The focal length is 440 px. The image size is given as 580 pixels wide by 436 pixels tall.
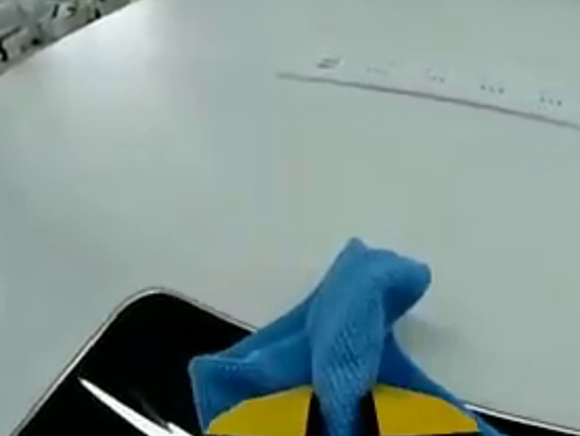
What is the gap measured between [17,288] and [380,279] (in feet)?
0.597

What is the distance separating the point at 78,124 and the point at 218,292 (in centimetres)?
23.1

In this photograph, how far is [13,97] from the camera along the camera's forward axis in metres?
0.424

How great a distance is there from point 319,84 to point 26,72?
1.411ft

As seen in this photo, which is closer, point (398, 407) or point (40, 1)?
point (398, 407)

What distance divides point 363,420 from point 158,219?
159 mm

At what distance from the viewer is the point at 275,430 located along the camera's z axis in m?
0.086

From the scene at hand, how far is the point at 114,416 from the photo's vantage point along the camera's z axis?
13.5 cm

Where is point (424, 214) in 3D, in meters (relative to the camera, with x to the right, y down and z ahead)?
(0.061, -0.001, 0.194)

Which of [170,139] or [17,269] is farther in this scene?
[170,139]

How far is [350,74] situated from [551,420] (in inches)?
10.62

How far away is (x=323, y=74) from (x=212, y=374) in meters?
0.253

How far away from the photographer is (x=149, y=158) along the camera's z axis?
10.52 inches

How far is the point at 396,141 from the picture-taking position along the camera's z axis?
24.2 cm

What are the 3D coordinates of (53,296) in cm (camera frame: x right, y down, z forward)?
(-11.4, 3.9, 18.8)

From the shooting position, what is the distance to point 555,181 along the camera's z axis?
0.646 ft

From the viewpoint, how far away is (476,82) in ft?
0.934

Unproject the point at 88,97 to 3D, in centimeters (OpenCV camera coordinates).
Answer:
(-18.8, -10.9, 37.0)

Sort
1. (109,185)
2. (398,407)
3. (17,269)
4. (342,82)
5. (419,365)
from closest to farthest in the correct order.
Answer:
(398,407)
(419,365)
(17,269)
(109,185)
(342,82)

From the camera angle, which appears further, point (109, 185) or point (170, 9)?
point (170, 9)

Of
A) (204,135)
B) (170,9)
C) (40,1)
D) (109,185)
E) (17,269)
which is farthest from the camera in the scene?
(40,1)

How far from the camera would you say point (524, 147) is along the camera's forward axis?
0.221 metres

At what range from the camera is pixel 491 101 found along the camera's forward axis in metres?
0.261
